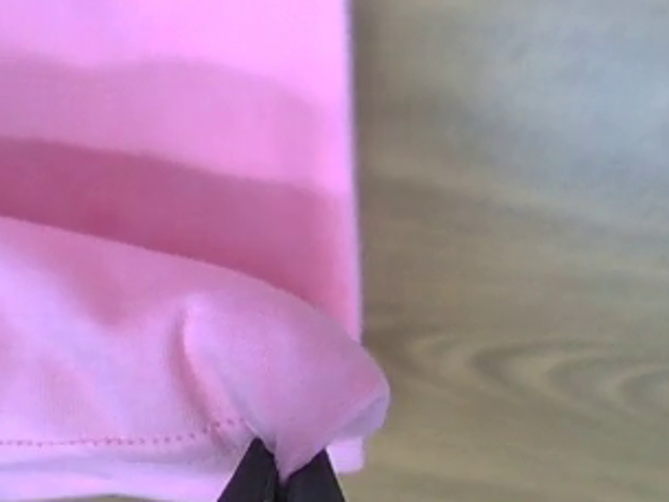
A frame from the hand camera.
**Question:** please estimate depth for the spot at 91,40
(Unit: cm)
**Answer:** 17.7 cm

**Question:** please estimate depth for the spot at 330,64
(Unit: cm)
**Answer:** 17.8 cm

**Question:** please estimate depth for the spot at 301,137
(Unit: cm)
**Answer:** 18.6 cm

**Question:** please estimate depth for the spot at 97,255
(Unit: cm)
**Answer:** 15.9 cm

**Question:** please estimate depth for the spot at 7,58
(Unit: cm)
**Answer:** 18.0 cm

